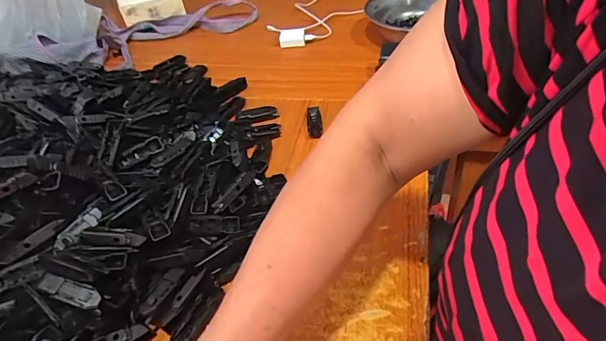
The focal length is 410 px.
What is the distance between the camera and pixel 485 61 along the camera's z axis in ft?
0.67

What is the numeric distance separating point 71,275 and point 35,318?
0.170ft

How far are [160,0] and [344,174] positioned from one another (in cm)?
80.3

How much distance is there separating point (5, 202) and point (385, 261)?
15.38 inches

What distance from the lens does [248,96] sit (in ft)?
2.28

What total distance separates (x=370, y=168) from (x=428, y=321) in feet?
0.59

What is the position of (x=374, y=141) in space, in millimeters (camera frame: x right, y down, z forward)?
(51, -21, 293)

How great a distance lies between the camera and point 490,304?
0.674 ft

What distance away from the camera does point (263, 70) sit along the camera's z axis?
76.6 centimetres

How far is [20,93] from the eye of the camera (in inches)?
23.40

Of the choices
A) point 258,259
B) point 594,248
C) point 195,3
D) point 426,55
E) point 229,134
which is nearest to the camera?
point 594,248

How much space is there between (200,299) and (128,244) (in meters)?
0.10

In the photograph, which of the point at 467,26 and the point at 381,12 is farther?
the point at 381,12

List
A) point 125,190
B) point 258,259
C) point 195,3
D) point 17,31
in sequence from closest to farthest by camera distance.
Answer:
point 258,259 < point 125,190 < point 17,31 < point 195,3

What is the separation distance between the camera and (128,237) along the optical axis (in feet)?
1.43

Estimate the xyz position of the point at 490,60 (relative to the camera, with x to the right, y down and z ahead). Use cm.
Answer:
(9.5, -5.5, 20.2)

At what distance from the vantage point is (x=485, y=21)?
0.648 feet

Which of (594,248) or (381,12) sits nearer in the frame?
(594,248)

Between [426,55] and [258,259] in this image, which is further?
[258,259]

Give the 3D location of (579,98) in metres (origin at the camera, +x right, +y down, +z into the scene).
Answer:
(0.120, -0.031, 0.172)

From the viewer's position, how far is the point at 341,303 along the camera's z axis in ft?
1.34

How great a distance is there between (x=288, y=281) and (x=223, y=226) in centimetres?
20.6

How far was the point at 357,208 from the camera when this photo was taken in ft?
0.96
